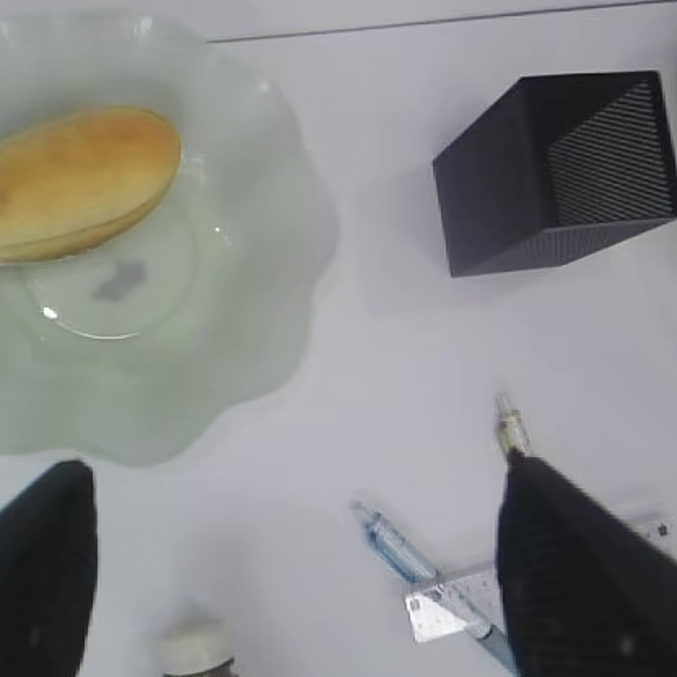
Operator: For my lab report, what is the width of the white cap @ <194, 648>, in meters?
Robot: 0.031
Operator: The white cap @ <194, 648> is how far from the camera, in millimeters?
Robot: 361
